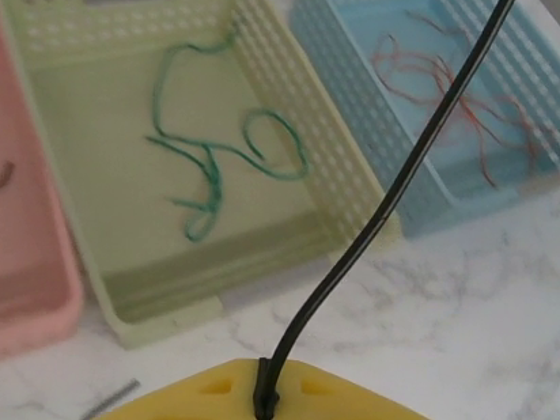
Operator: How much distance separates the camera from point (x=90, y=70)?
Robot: 46.6 cm
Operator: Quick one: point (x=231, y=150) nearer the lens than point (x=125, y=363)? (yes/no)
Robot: No
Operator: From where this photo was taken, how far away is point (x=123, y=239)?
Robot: 40.0 cm
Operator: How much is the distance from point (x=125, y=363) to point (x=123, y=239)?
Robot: 9.3 cm
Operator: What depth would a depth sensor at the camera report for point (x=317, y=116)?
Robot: 42.8 cm
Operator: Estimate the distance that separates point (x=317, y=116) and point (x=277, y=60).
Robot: 7.0 cm
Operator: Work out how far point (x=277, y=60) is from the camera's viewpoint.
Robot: 46.1 cm
